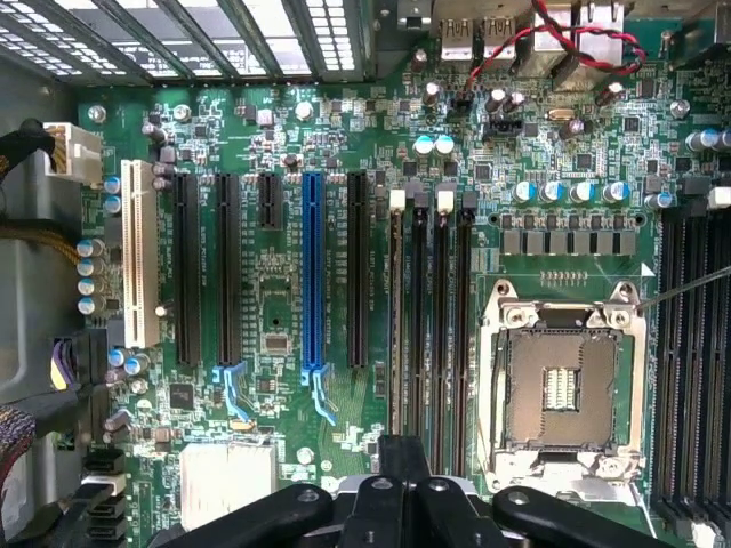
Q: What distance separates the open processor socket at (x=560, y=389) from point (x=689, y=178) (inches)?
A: 4.4 inches.
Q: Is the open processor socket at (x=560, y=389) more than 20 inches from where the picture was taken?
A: No.
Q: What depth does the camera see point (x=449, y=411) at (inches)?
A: 8.4 inches.
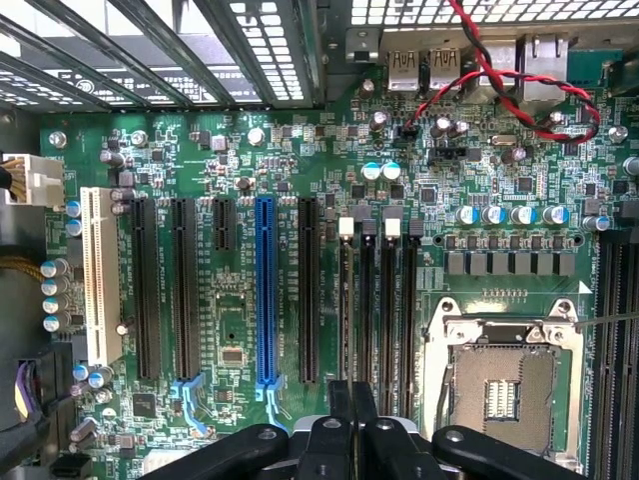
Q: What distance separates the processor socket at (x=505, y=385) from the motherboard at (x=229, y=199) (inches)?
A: 6.5 inches.
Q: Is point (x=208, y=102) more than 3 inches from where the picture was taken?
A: Yes.
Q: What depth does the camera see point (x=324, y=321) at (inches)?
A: 7.8 inches.
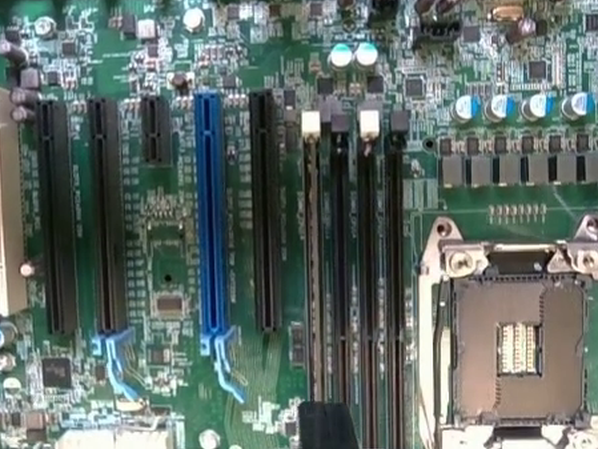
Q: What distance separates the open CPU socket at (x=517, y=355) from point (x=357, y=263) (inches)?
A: 2.8 inches.
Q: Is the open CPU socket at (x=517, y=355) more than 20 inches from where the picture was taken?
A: No.
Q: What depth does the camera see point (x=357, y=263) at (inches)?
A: 8.0 inches.
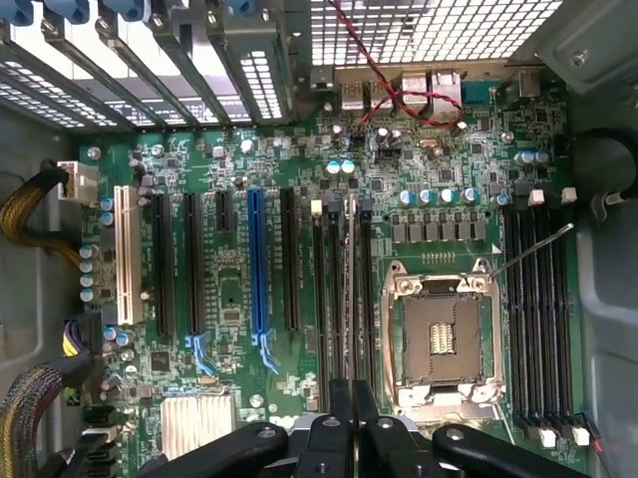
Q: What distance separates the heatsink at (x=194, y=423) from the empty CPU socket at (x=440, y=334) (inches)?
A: 6.5 inches.
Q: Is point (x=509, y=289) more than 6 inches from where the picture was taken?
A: Yes.
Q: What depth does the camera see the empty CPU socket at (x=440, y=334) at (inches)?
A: 10.0 inches.
